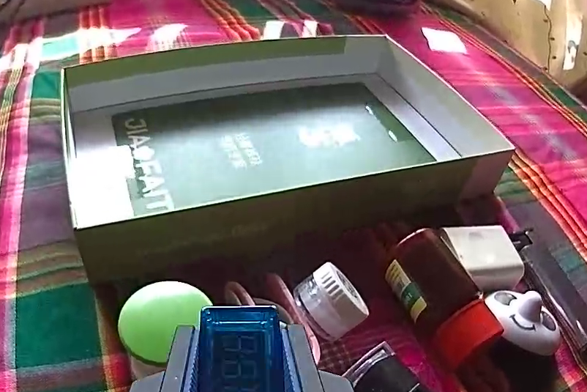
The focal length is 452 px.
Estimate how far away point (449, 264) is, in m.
0.173
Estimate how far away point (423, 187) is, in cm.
22.0
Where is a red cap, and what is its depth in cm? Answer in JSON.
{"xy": [467, 334], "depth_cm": 15.5}
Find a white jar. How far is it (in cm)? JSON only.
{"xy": [331, 302], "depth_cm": 16.4}
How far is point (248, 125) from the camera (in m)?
0.280
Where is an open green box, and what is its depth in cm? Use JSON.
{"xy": [296, 207], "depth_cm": 19.7}
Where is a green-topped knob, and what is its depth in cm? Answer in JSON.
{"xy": [156, 314], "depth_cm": 15.1}
